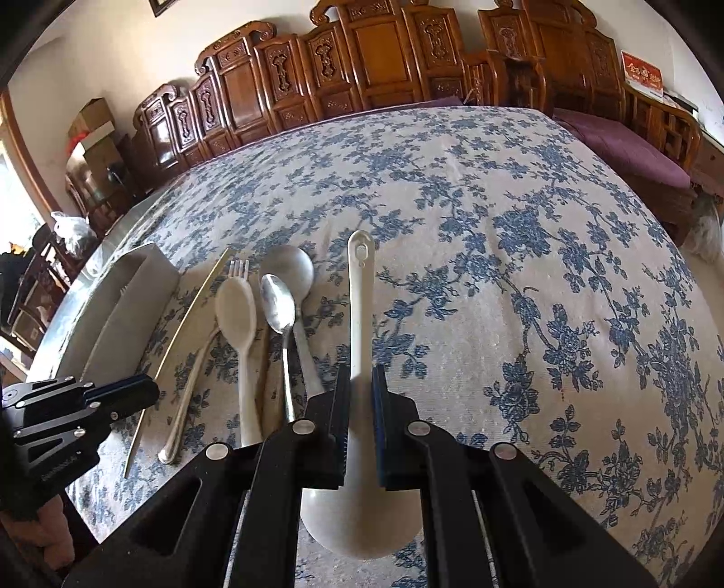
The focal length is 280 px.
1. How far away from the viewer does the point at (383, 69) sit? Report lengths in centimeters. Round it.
Approximately 86 cm.
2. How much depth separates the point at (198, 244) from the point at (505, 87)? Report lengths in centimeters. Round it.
Approximately 12 cm.
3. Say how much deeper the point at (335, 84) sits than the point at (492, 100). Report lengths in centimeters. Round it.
Approximately 41 cm.
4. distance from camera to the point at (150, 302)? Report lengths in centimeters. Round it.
Approximately 23 cm.
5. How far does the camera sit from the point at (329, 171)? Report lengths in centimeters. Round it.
Approximately 34 cm.
